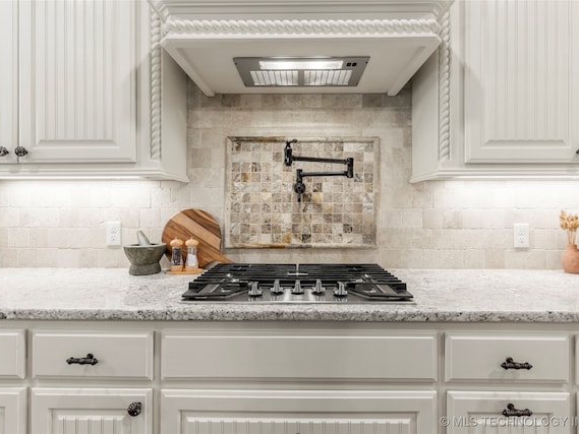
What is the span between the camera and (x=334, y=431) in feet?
3.71

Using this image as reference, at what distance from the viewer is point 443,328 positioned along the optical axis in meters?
1.13

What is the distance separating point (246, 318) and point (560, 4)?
175 centimetres

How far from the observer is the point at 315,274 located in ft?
5.04

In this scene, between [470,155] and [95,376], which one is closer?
[95,376]

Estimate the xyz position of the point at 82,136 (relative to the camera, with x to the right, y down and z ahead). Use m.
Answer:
(-0.86, -0.34, 1.53)

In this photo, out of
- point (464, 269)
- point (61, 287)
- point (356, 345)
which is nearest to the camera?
point (356, 345)

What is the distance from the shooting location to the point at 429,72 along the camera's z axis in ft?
5.16

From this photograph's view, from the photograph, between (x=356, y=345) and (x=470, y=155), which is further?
(x=470, y=155)

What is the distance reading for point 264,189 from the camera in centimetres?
187

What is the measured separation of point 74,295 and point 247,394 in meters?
0.73

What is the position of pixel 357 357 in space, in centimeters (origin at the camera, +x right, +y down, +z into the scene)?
(21, 44, 113)

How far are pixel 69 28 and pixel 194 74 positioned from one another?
1.72 feet

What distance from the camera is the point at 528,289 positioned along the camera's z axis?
1.39 metres

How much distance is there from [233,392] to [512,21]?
176 cm

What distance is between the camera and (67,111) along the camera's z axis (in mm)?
1530

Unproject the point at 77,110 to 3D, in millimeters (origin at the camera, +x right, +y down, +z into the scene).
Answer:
(-878, -444, 1526)

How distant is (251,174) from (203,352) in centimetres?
97

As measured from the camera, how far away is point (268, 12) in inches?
52.9

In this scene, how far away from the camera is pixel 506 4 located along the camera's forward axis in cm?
145

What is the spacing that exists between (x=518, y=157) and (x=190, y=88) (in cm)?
156

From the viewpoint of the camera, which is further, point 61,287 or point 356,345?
point 61,287

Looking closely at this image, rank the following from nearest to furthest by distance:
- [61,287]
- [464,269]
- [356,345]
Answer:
[356,345] < [61,287] < [464,269]
